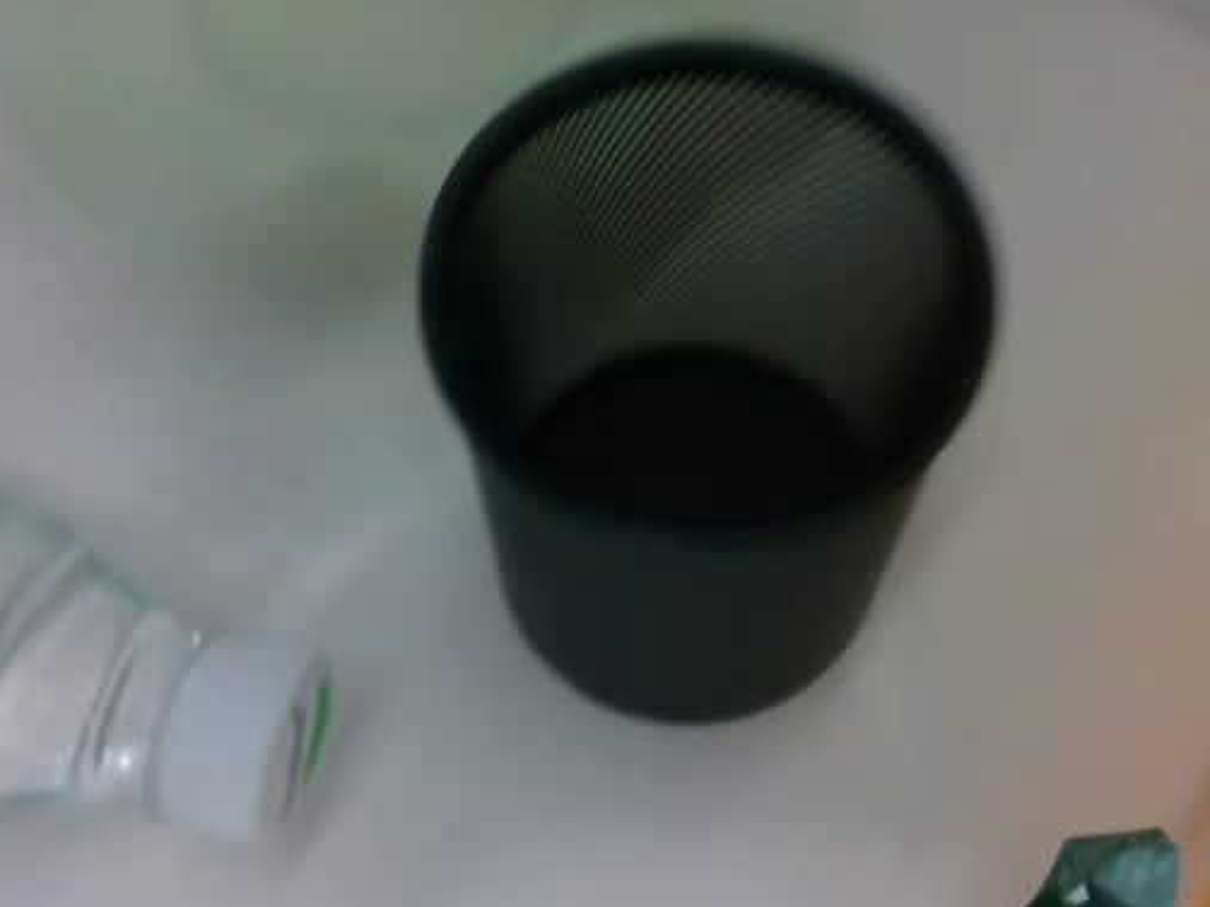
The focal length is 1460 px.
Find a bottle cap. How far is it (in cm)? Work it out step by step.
Position in the image: (247, 722)
Edges: (210, 836), (274, 644)
Size in the image = √((274 - 210)² + (836 - 644)²) = 202 px
True size ≈ 3.4 cm
Distance from the camera = focal length · true size / size in the image = 1460 · 3.4 / 202 = 24.6 cm
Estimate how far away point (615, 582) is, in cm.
21.9
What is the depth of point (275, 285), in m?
0.33
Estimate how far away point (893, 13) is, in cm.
36.7
